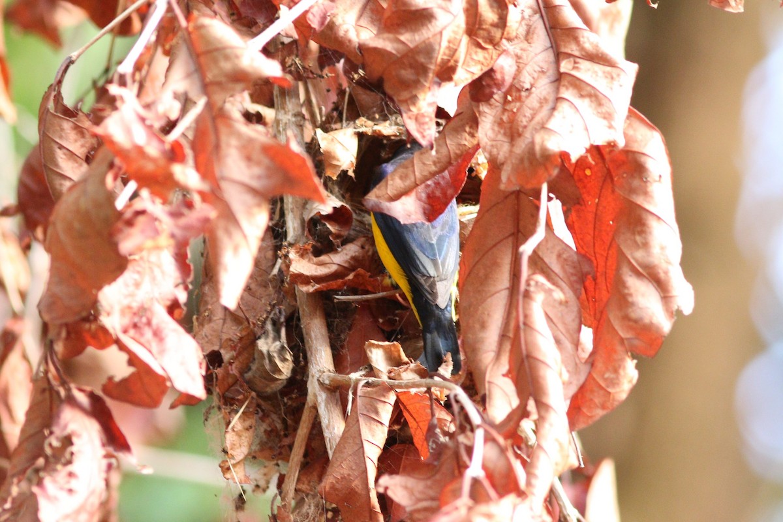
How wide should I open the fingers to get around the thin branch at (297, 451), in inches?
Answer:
It's about 0.3 in across.
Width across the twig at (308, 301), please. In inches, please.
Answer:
About 0.5 in.
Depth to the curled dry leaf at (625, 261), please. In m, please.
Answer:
Somewhere near 0.432 m.
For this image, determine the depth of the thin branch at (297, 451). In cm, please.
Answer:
Approximately 55.5 cm.
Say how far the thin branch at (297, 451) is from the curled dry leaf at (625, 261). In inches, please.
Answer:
Somewhere around 8.4 in.
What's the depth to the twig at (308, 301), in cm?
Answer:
Approximately 57.9 cm.
